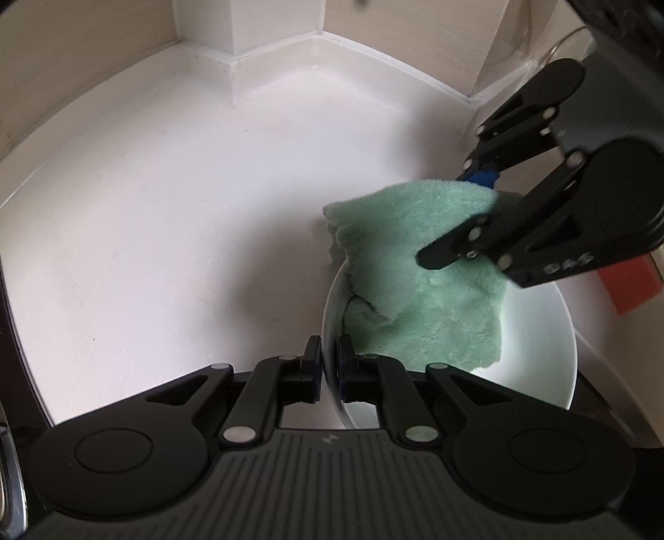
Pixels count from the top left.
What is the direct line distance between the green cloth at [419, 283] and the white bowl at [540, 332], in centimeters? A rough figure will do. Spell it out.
eight centimetres

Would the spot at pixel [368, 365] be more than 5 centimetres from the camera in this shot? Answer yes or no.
yes

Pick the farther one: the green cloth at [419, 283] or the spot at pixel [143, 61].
the spot at pixel [143, 61]

